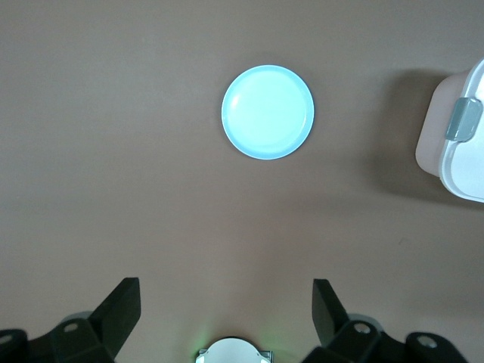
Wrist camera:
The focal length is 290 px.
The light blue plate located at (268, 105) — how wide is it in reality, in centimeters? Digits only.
18.4
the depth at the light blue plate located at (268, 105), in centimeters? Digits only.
59.4
